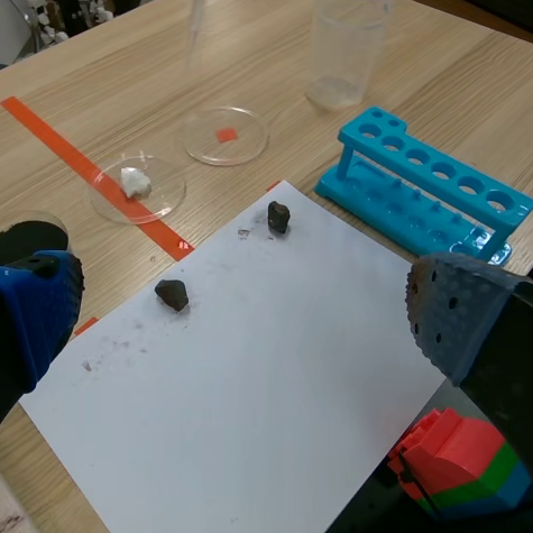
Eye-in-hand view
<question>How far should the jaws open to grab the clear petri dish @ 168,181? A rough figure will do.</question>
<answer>approx. 91 millimeters</answer>
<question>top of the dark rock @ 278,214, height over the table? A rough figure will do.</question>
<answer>approx. 21 millimeters</answer>
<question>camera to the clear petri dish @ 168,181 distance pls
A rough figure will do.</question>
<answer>approx. 434 millimeters</answer>
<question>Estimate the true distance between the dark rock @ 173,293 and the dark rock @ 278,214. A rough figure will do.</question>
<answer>approx. 117 millimeters</answer>
